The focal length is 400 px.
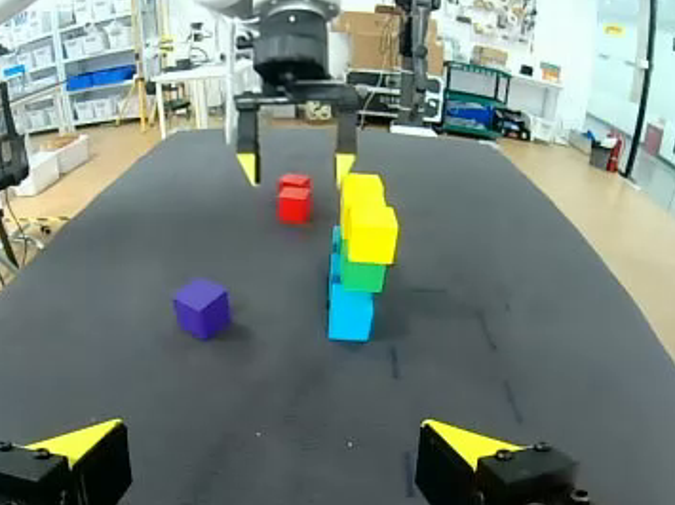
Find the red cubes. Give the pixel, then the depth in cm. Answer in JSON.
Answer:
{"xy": [293, 200], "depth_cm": 43.4}

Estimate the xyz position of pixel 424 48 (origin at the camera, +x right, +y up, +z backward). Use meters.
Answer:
(0.610, 1.360, -2.391)

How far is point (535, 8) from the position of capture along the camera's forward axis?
152.85 inches

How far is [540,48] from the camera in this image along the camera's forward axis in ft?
13.496

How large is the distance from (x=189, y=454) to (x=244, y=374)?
7.0 cm

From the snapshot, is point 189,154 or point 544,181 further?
point 544,181

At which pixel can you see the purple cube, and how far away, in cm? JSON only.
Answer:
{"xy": [202, 304], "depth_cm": 27.0}

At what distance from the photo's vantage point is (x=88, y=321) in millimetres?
284

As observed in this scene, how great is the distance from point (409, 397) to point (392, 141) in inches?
23.33

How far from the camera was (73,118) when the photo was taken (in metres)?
3.998

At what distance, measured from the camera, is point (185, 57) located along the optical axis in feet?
7.364

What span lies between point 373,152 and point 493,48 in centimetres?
458.5

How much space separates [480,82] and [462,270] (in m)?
4.570

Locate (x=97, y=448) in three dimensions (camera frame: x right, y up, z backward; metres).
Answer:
(-0.054, -0.044, -0.071)

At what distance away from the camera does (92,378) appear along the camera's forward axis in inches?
9.25

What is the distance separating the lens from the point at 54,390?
21.9 centimetres

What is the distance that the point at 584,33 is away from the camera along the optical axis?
3913 mm

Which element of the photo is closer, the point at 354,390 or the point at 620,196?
the point at 354,390

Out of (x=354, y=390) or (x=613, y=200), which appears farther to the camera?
(x=613, y=200)
